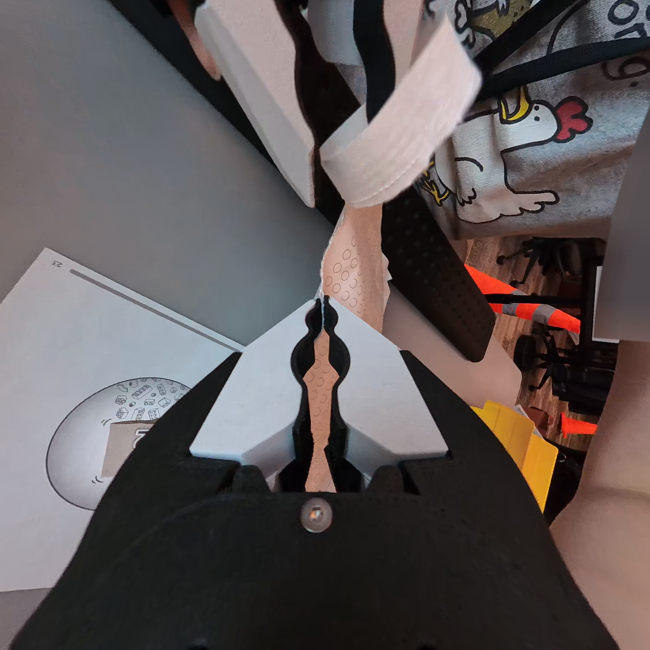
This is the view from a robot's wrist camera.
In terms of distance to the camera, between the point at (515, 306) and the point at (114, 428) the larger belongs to the point at (515, 306).
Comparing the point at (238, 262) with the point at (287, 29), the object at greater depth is the point at (238, 262).
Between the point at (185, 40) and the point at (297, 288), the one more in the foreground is the point at (185, 40).
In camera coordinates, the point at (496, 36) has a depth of 20.3 centimetres.
